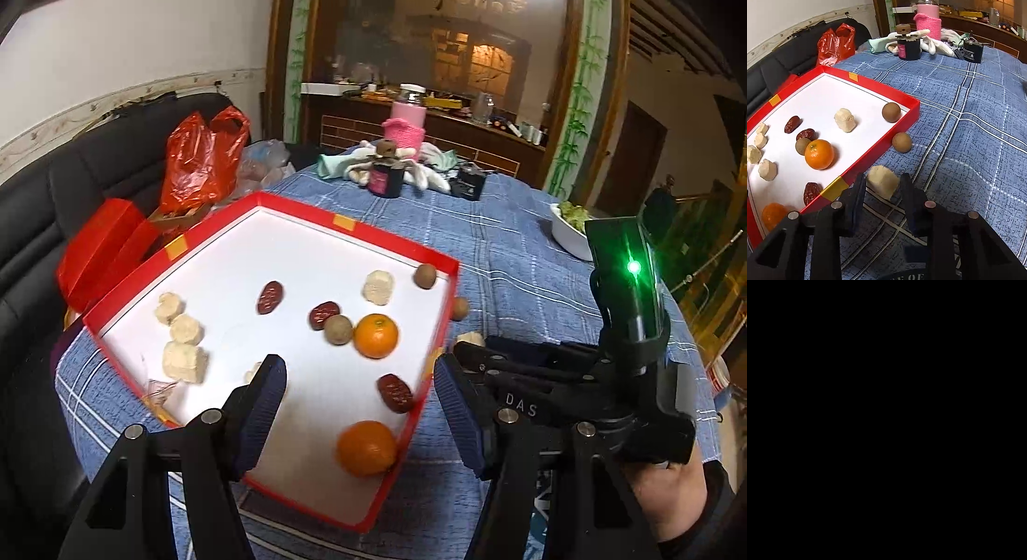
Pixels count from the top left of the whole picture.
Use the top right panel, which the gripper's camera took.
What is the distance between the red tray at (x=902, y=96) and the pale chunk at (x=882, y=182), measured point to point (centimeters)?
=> 11.8 cm
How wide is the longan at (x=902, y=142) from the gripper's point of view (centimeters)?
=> 2.1 cm
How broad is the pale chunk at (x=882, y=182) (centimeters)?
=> 2.7 cm
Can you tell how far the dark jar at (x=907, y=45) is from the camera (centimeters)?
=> 27.9 cm
